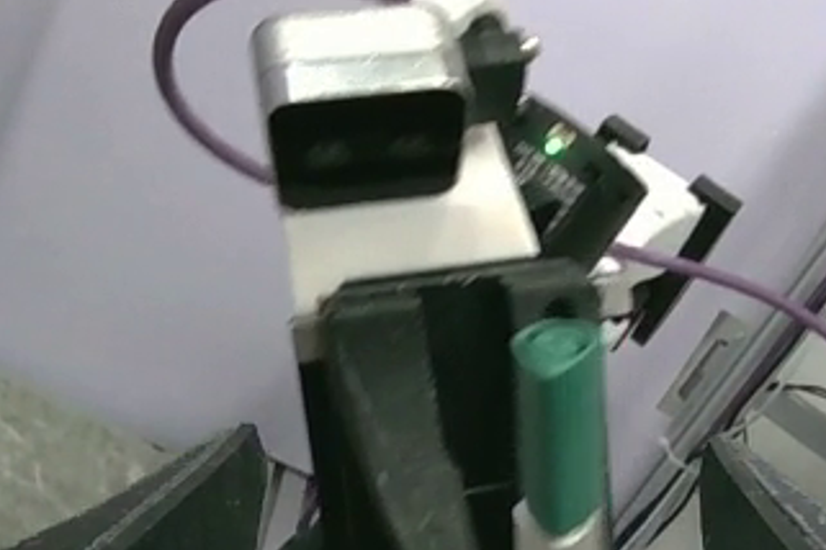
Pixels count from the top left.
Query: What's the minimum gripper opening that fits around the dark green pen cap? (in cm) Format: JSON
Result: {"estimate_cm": 1.2}
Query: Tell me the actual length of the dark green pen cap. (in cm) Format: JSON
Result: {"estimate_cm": 3.2}
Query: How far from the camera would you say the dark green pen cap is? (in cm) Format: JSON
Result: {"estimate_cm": 13.7}
